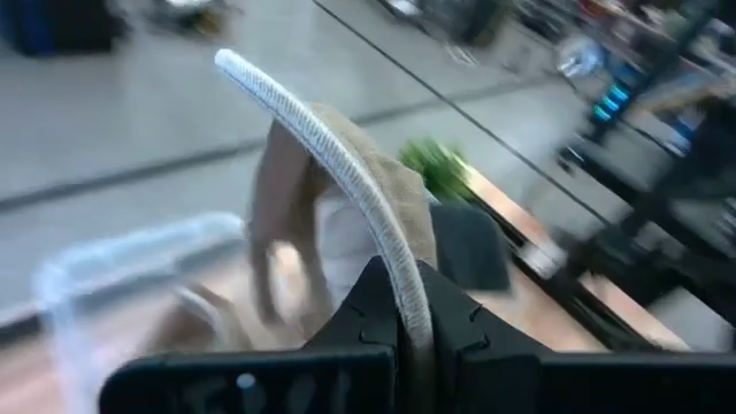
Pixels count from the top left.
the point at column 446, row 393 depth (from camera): 6.8 cm
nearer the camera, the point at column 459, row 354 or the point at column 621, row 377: the point at column 621, row 377
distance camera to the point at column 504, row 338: 6.3 cm
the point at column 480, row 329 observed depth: 6.6 cm
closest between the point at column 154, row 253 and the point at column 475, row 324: the point at column 475, row 324
